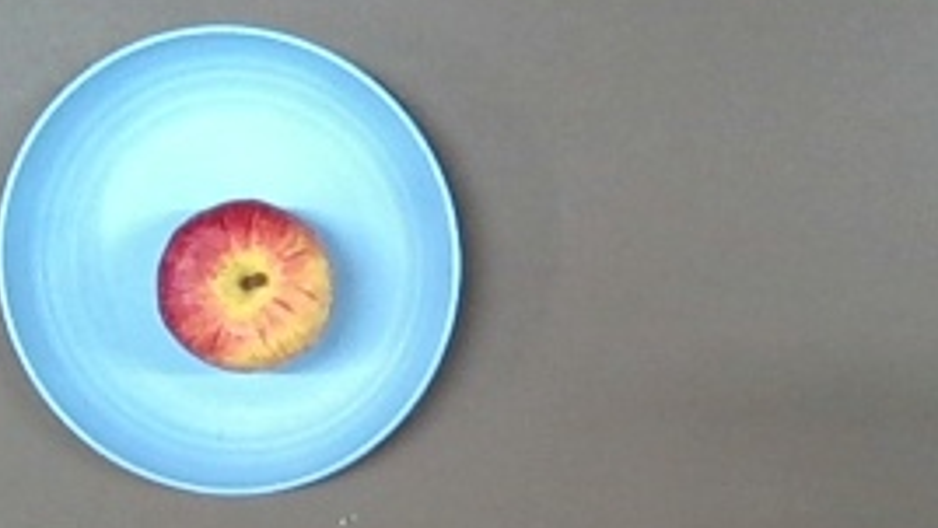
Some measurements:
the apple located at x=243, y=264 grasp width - 6.8 centimetres.
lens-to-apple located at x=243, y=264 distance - 53.9 centimetres.
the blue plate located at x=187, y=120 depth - 58.7 centimetres.
